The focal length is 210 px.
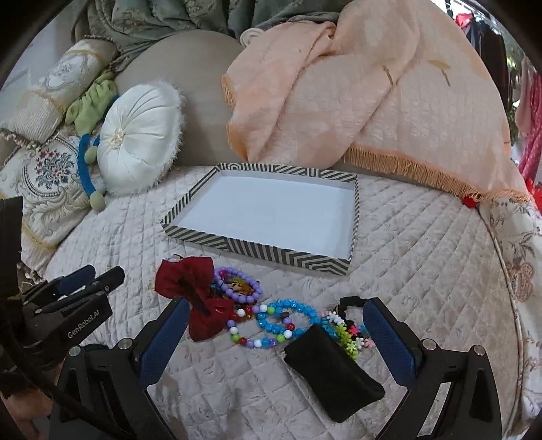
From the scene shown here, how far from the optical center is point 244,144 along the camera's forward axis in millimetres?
505

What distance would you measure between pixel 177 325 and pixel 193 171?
1.939 ft

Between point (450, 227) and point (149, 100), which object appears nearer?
point (450, 227)

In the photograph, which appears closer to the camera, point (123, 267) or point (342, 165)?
point (123, 267)

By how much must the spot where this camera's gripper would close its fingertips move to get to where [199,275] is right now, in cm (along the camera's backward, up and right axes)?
(-9.7, -0.3, -8.4)

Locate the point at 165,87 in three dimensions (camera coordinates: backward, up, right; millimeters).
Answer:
(-451, 471, -327)

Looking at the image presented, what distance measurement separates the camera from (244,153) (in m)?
0.533

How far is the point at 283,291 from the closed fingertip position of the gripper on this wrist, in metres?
0.144

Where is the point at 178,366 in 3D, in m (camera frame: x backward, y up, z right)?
(-0.201, -0.152, -0.113)

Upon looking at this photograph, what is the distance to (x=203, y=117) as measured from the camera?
1.718 ft

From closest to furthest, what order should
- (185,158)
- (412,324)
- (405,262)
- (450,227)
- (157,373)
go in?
(157,373) → (412,324) → (405,262) → (450,227) → (185,158)

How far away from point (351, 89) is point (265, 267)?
411 millimetres

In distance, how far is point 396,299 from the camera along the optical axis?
0.778 feet

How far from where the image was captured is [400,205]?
1.198 ft

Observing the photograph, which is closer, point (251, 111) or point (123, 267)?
point (123, 267)

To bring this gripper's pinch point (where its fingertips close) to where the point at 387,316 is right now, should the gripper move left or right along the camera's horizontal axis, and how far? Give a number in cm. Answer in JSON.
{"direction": "right", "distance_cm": 5.5}

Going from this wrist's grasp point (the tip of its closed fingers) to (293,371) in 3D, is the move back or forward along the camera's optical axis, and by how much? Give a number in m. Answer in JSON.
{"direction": "forward", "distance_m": 0.062}

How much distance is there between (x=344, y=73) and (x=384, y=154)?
214 mm

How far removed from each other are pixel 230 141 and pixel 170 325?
1.614 feet

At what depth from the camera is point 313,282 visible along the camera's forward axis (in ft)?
0.900

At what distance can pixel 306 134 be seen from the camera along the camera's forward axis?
1.439 feet

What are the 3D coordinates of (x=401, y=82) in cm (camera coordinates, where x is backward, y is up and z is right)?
(-29.0, 34.3, 28.1)

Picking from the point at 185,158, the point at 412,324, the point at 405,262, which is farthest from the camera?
the point at 185,158

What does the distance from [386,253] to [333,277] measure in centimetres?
9.9

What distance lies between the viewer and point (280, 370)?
0.194 m

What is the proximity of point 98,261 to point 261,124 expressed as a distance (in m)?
0.492

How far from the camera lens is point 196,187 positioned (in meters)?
0.427
